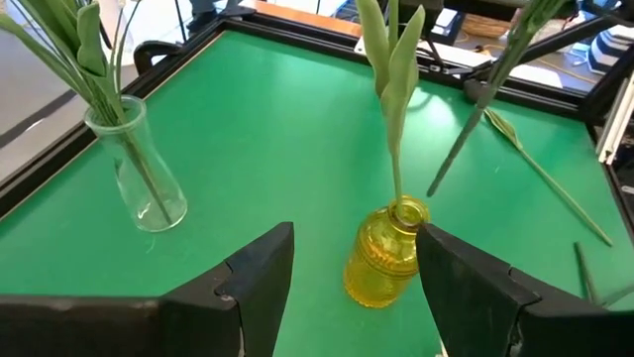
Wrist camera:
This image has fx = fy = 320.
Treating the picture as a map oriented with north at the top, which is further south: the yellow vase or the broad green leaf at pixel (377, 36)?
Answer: The yellow vase.
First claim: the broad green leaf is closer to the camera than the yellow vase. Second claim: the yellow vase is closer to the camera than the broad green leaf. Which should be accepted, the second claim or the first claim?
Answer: The first claim.
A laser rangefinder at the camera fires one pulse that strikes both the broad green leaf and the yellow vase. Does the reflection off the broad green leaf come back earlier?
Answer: Yes.
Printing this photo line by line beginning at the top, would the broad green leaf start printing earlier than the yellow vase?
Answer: Yes.
